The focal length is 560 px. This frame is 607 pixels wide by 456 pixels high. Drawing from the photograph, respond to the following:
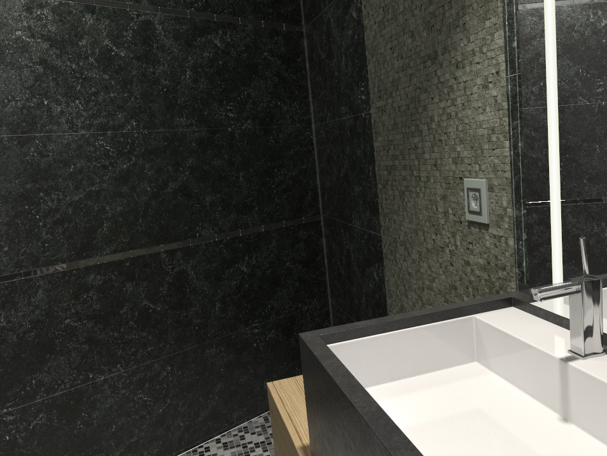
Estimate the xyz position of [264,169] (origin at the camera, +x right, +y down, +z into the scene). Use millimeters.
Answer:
(-214, -328, 3206)

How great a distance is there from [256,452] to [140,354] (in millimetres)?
752

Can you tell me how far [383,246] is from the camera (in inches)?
97.0

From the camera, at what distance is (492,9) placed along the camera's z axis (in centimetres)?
142

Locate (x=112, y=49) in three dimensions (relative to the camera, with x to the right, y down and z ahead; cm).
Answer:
(-84, -80, 266)

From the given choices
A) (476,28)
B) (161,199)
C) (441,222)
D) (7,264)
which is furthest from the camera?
(161,199)

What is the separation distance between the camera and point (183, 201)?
2.91 meters

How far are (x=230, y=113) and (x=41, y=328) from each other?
4.44 feet

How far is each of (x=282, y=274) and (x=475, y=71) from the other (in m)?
2.01

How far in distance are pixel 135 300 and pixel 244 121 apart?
42.8 inches

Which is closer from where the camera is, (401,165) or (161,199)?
(401,165)

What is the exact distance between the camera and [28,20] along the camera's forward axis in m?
2.45

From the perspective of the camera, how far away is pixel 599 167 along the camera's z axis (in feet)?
3.45

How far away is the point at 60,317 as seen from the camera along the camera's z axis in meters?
2.57

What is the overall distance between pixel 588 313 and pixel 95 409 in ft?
7.60

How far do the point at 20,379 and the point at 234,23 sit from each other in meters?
1.96

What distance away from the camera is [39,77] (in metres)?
2.48

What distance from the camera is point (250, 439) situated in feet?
9.88

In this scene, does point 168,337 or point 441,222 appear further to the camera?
point 168,337

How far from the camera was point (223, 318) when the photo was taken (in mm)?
3080

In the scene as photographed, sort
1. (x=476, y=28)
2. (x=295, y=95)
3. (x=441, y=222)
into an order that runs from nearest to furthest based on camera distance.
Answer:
(x=476, y=28)
(x=441, y=222)
(x=295, y=95)

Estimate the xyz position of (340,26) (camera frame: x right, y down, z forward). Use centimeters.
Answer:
(18, -97, 269)

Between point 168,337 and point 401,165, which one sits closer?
point 401,165
